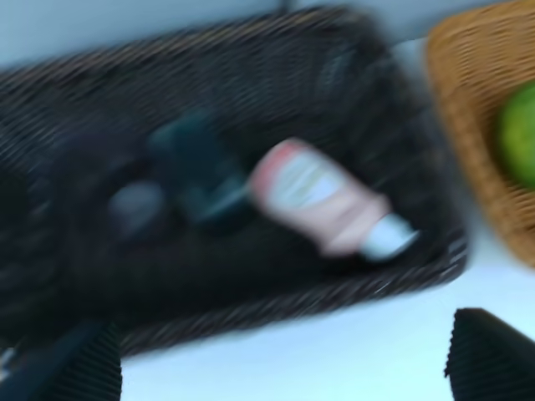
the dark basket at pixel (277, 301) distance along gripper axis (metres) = 0.131
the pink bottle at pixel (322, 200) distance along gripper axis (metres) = 0.207
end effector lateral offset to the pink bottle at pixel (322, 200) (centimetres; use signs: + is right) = +3.1
